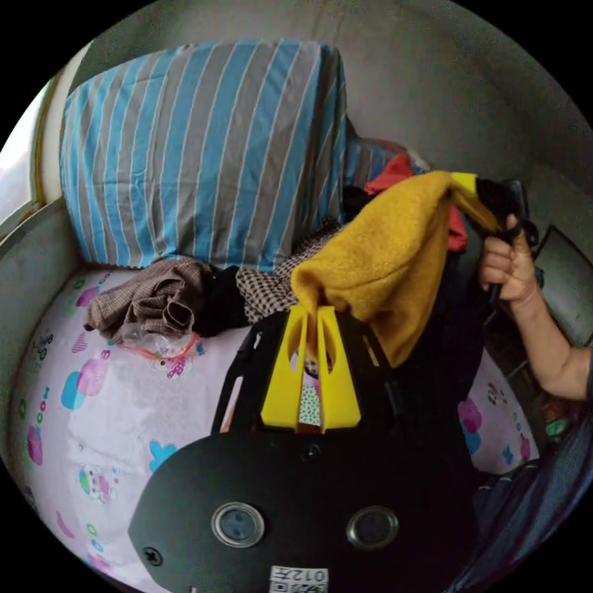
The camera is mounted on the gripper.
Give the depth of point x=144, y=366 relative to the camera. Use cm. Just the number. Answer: 42.1
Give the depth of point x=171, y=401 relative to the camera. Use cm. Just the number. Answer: 37.7
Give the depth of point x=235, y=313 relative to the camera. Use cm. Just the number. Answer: 57.5
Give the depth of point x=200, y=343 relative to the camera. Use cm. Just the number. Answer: 51.8
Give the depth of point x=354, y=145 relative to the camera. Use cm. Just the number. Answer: 61.6
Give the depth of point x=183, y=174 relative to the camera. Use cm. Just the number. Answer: 49.9
